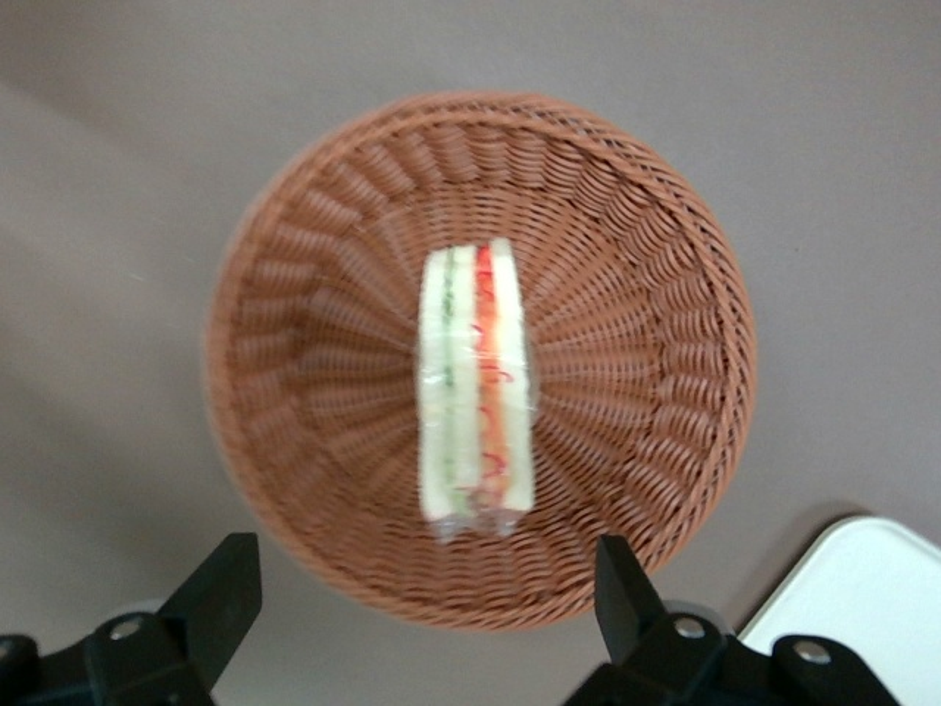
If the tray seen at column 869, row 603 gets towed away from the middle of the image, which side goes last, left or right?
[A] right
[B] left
B
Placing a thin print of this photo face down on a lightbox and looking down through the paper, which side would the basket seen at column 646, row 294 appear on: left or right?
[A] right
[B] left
B
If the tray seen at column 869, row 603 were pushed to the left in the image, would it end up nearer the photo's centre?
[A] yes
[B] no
A
